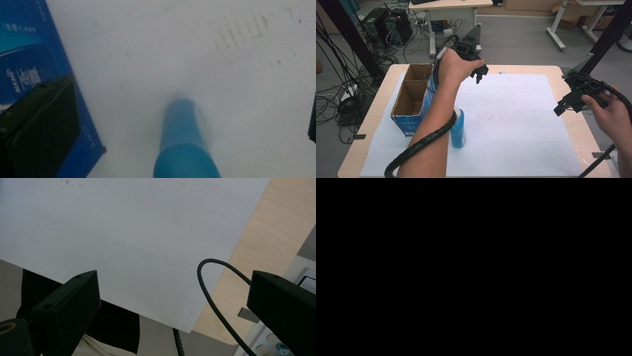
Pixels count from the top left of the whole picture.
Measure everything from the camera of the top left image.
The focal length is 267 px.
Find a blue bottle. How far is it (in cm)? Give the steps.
Pixel: (188, 165)
Edge pixels: (153, 173), (209, 155)
Size in pixels = sqrt((209 - 153)^2 + (173 - 155)^2) = 59 px
Real size ≈ 4.3 cm
Depth = focal length * real size / size in pixels = 267 * 4.3 / 59 = 19.5 cm
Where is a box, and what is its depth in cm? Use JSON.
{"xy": [15, 54], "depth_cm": 23.4}
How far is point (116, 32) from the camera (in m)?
0.34
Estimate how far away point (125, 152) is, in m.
0.35
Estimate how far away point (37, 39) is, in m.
0.28
